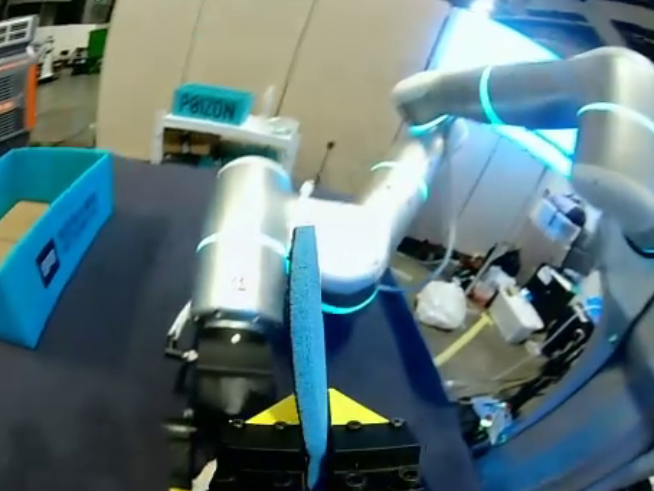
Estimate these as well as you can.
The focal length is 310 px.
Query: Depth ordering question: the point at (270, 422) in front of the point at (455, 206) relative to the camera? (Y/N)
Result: Y.
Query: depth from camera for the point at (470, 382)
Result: Depth: 1.50 metres.
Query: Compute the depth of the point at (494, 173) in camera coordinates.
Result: It's roughly 2.18 metres from the lens.
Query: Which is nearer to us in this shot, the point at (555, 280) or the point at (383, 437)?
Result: The point at (383, 437) is nearer the lens.
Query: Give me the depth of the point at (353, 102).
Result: Estimated at 1.86 metres.
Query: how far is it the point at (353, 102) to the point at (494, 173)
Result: Roughly 1.27 metres.
